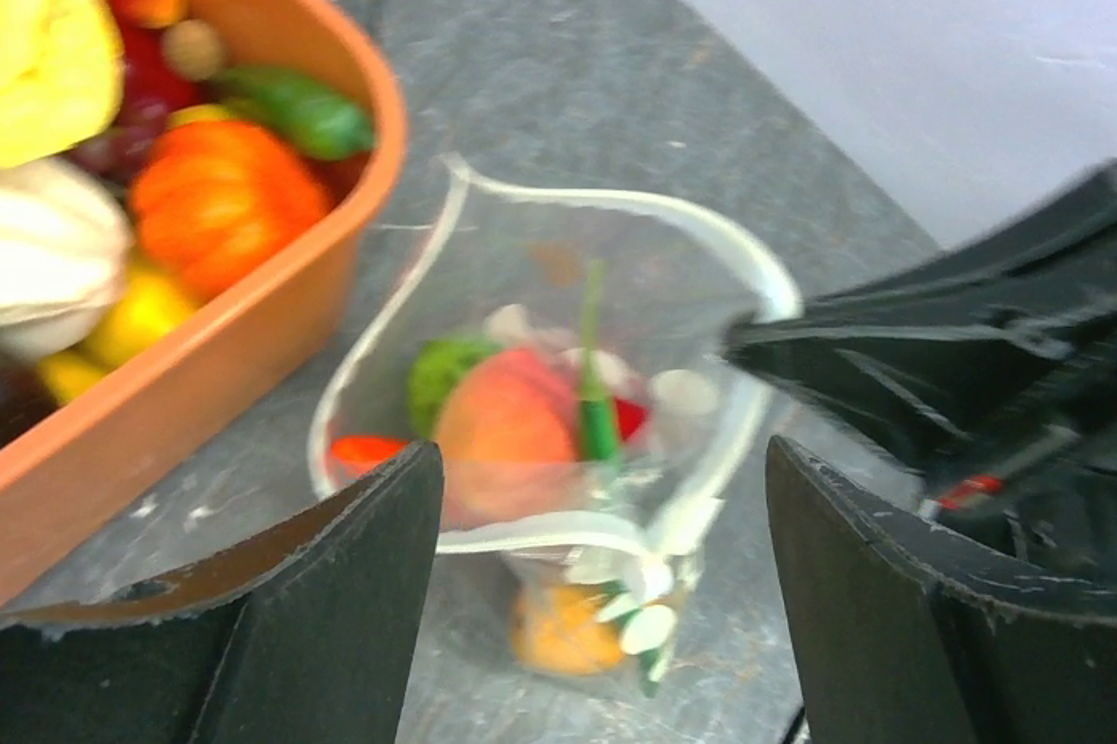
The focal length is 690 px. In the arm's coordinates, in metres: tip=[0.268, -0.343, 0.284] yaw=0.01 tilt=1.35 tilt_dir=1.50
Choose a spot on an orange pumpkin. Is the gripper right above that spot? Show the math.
Orange pumpkin: pixel (229, 196)
Spot straight below the gripper: (518, 537)
Error right in the picture ≈ -0.115 m
Error up in the picture ≈ 0.133 m
Picture right, in the arm's axes = (cos(yaw), sin(yaw)) = (cos(0.01), sin(0.01)) = (1.000, 0.010)
Picture up, in the arm's axes = (-sin(yaw), cos(yaw)) = (-0.010, 1.000)
Move = error right × picture right + error up × picture up = -0.115 × (1.000, 0.010) + 0.133 × (-0.010, 1.000) = (-0.116, 0.132) m
New position = tip + move = (0.268, -0.343) + (-0.116, 0.132) = (0.152, -0.211) m
Distance to move = √((-0.116)² + 0.132²) = 0.176 m
Lined up (within 0.02 m)? 0.176 ≥ 0.02, so no
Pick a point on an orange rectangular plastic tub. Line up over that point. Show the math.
Orange rectangular plastic tub: pixel (32, 503)
Spot straight below the gripper: (518, 537)
Error right in the picture ≈ -0.151 m
Error up in the picture ≈ 0.013 m
Picture right, in the arm's axes = (cos(yaw), sin(yaw)) = (cos(0.01), sin(0.01)) = (1.000, 0.010)
Picture up, in the arm's axes = (-sin(yaw), cos(yaw)) = (-0.010, 1.000)
Move = error right × picture right + error up × picture up = -0.151 × (1.000, 0.010) + 0.013 × (-0.010, 1.000) = (-0.151, 0.011) m
New position = tip + move = (0.268, -0.343) + (-0.151, 0.011) = (0.117, -0.332) m
Distance to move = √((-0.151)² + 0.011²) = 0.151 m
Already lined up (within 0.02 m)? 0.151 ≥ 0.02, so no
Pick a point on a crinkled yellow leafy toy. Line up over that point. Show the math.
Crinkled yellow leafy toy: pixel (23, 48)
Spot straight below the gripper: (518, 537)
Error right in the picture ≈ -0.168 m
Error up in the picture ≈ 0.138 m
Picture right, in the arm's axes = (cos(yaw), sin(yaw)) = (cos(0.01), sin(0.01)) = (1.000, 0.010)
Picture up, in the arm's axes = (-sin(yaw), cos(yaw)) = (-0.010, 1.000)
Move = error right × picture right + error up × picture up = -0.168 × (1.000, 0.010) + 0.138 × (-0.010, 1.000) = (-0.169, 0.136) m
New position = tip + move = (0.268, -0.343) + (-0.169, 0.136) = (0.099, -0.207) m
Distance to move = √((-0.169)² + 0.136²) = 0.217 m
Already lined up (within 0.02 m)? 0.217 ≥ 0.02, so no
